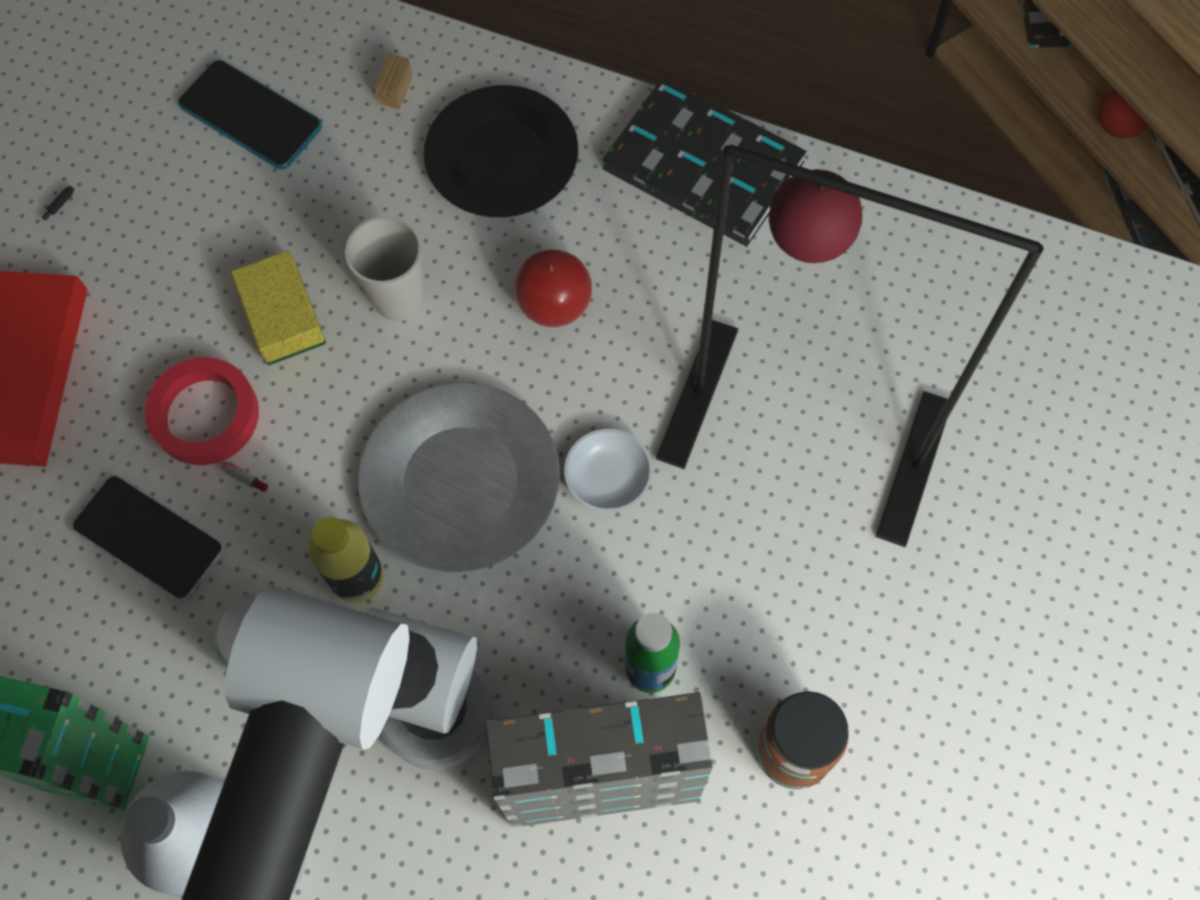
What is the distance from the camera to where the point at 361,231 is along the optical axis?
1.366 metres

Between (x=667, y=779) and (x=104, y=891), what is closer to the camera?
(x=667, y=779)

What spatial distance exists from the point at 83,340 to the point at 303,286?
0.236 m

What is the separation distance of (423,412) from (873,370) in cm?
45.2

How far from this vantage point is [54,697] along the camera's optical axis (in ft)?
3.592

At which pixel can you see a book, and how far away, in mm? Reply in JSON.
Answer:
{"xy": [690, 158], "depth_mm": 1478}

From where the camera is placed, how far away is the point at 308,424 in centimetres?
139.8

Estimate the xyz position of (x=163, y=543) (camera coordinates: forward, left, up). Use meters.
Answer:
(1.346, 0.419, -0.090)

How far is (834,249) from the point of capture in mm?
1010

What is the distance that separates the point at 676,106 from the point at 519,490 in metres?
0.458

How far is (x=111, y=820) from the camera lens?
4.139 ft

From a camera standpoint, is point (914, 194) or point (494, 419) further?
point (914, 194)

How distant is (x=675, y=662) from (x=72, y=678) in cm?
56.5

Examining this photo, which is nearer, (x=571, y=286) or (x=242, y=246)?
(x=571, y=286)

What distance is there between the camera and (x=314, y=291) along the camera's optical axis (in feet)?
4.761

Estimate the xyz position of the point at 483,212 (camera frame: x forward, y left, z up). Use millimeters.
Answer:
(1466, 122, 248)

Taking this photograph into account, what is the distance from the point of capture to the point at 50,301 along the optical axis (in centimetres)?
141.6

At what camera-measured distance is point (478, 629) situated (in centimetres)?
132.0
